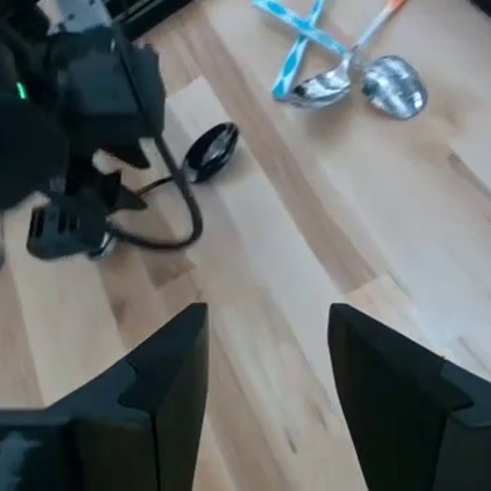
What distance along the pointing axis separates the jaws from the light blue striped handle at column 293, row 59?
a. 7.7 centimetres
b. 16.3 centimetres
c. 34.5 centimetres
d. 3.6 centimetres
c

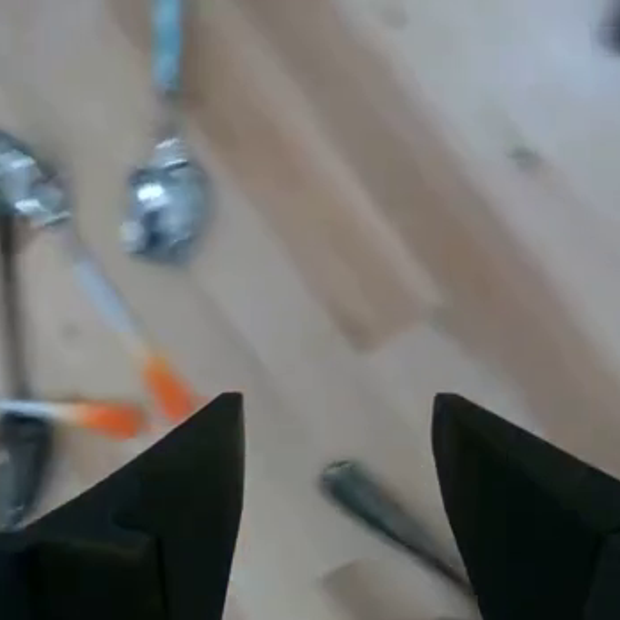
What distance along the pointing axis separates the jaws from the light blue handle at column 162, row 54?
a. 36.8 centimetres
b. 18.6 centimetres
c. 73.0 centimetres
b

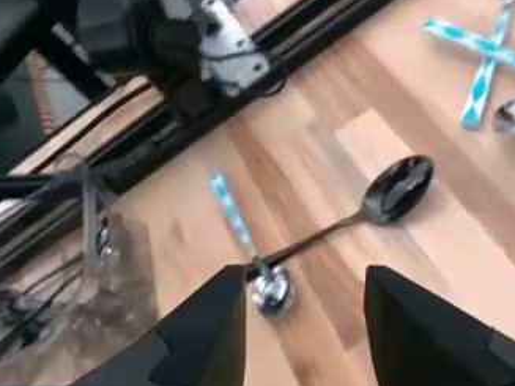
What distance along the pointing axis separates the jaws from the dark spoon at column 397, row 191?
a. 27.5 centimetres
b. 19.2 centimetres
a

